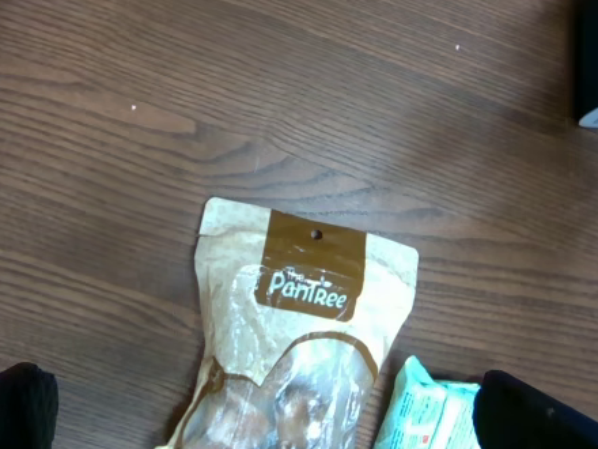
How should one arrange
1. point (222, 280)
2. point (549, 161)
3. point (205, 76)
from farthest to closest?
1. point (549, 161)
2. point (205, 76)
3. point (222, 280)

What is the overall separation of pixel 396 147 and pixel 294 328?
14.9 centimetres

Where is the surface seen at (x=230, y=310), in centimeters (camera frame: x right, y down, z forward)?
(-4.2, 5.3, 26.8)

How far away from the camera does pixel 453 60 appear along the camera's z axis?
340 millimetres

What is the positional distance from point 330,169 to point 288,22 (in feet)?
0.360

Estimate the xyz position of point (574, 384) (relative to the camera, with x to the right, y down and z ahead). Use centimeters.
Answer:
(20.5, 12.0, 34.4)

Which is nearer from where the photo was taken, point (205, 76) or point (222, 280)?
point (222, 280)

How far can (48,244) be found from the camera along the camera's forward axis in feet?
0.915

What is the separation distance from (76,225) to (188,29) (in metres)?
0.155

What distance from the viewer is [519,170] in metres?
0.344

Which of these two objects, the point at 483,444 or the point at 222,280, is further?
the point at 222,280

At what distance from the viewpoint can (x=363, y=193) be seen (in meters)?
0.321

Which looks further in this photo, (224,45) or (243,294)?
(224,45)

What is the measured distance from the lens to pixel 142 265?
0.950 ft

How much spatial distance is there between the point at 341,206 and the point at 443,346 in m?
0.126

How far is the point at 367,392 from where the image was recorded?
29.3cm

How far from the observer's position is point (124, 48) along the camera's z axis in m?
0.296

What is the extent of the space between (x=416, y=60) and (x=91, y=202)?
25.3 cm

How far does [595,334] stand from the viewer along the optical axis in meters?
0.349

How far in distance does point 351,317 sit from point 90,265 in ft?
0.579

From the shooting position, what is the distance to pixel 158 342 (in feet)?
0.948

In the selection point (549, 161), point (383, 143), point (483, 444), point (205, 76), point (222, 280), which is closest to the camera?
point (483, 444)

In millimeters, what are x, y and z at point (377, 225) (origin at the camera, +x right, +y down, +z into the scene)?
(55, 1, 321)
